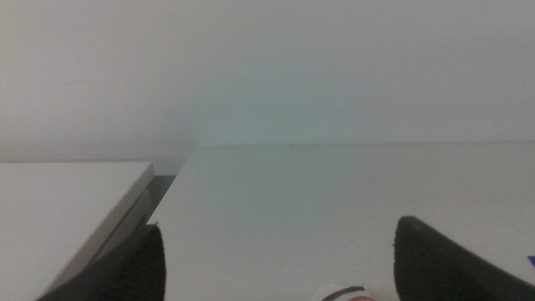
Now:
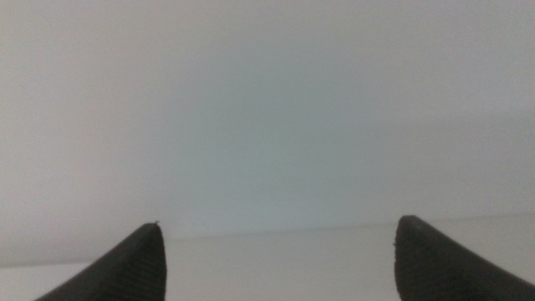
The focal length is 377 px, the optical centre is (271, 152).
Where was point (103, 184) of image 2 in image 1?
[128, 85]
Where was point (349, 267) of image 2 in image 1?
[376, 181]
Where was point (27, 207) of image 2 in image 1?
[54, 105]
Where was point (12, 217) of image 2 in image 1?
[40, 115]
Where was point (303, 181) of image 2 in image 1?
[334, 93]
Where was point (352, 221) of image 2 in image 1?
[381, 137]
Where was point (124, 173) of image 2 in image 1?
[150, 75]
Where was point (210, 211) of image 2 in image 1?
[235, 120]
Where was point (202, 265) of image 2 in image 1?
[227, 170]
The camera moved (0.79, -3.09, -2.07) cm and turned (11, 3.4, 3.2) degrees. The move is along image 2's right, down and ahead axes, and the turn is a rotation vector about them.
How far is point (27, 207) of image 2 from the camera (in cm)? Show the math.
In image 1: (54, 105)
Lens distortion: small
Without the rotation = (54, 105) rotated by (-11, -3.4, -3.2) degrees = (23, 191)
Parallax in y = 191 - 207 = -16 px
Pixels from centre = 191 - 152 = 39 px
Depth = (focal length · move down - pixels from centre · move ahead) / parallax = (377 · (-3.09) - 39 · (-2.07)) / (-16) = (-1164.93 - (-80.73)) / (-16) = -1084.2 / (-16) = 67.8 cm
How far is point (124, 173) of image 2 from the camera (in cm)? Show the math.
In image 1: (150, 75)
Lens distortion: small
Without the rotation = (150, 75) rotated by (-11, -3.4, -3.2) degrees = (125, 155)
Parallax in y = 155 - 173 = -18 px
Pixels from centre = 155 - 152 = 3 px
Depth = (focal length · move down - pixels from centre · move ahead) / parallax = (377 · (-3.09) - 3 · (-2.07)) / (-18) = (-1164.93 - (-6.21)) / (-18) = -1158.72 / (-18) = 64.4 cm
